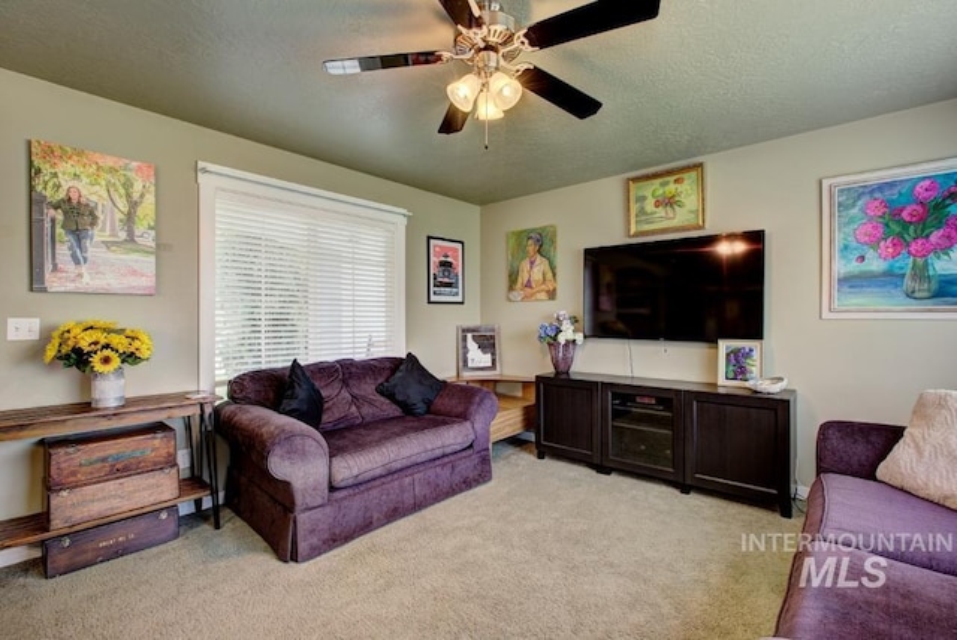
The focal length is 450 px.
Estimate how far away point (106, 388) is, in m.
2.31
